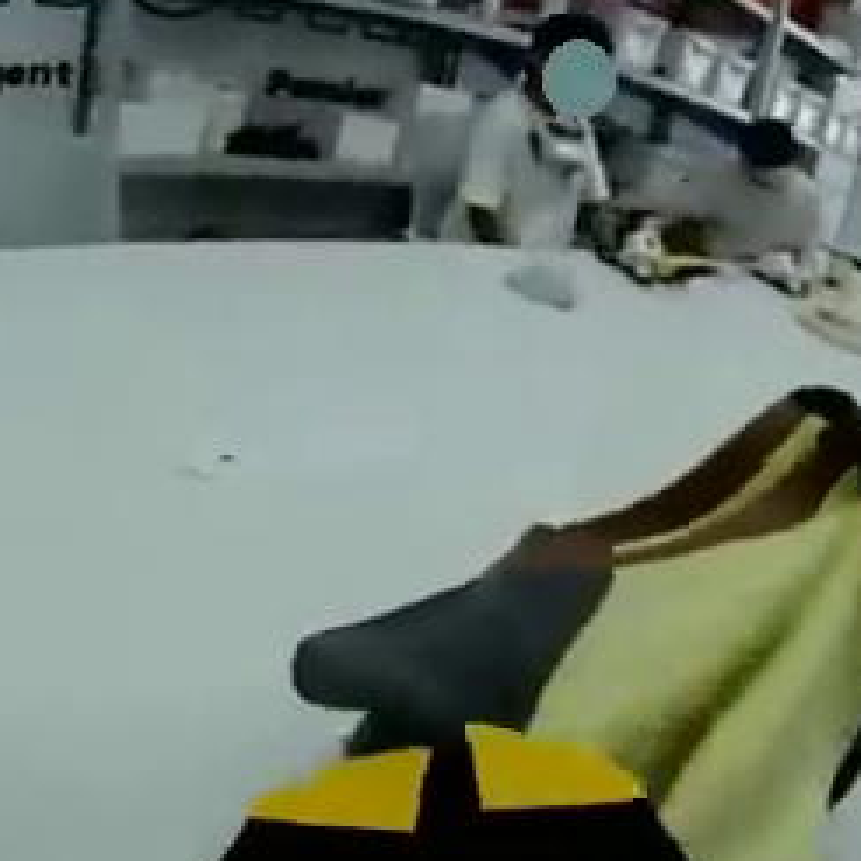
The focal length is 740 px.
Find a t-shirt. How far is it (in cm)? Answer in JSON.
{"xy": [530, 162], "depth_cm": 179.5}
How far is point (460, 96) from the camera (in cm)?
248.1
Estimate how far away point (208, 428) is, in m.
0.588
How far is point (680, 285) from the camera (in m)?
1.429
